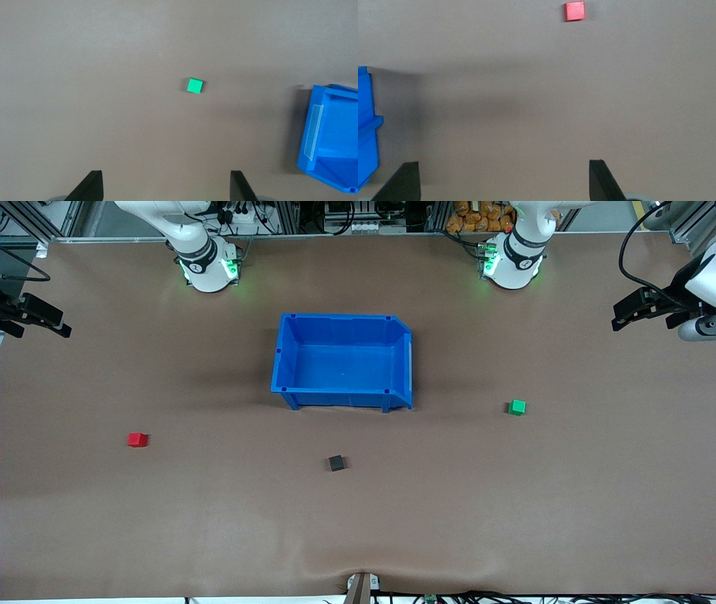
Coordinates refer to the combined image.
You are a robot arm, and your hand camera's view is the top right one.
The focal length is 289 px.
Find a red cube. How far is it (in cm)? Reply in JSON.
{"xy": [574, 12], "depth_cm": 56.4}
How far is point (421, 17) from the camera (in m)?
0.611
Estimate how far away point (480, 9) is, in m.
0.603
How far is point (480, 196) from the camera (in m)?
0.669
